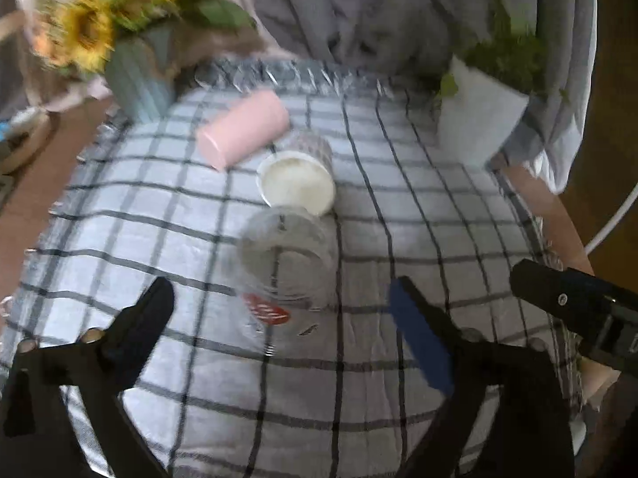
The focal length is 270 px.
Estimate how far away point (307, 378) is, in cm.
18.3
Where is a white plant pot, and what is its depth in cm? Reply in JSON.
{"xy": [477, 120], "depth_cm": 30.8}
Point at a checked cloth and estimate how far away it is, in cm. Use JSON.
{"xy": [347, 403], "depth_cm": 16.7}
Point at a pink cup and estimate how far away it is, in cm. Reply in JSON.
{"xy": [258, 118], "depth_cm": 31.9}
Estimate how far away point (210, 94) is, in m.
0.47
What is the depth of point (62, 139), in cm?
40.3
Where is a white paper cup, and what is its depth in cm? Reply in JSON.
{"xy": [296, 176], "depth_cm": 25.4}
